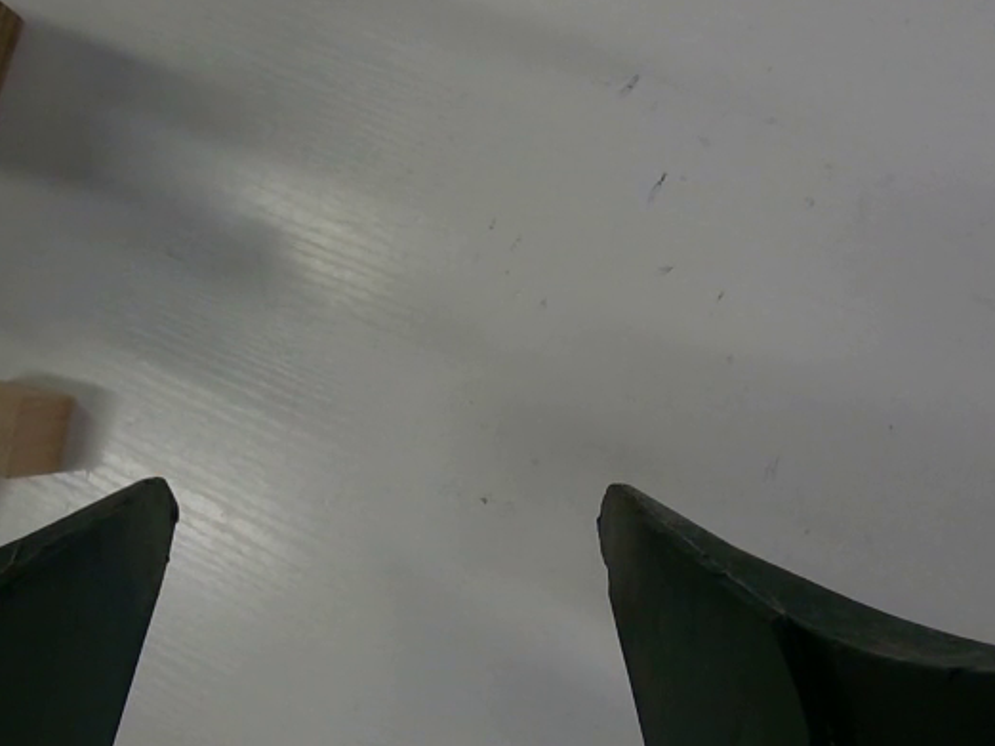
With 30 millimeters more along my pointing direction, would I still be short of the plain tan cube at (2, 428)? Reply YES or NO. YES.
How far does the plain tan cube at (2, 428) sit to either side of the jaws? Left by 0.133 meters.
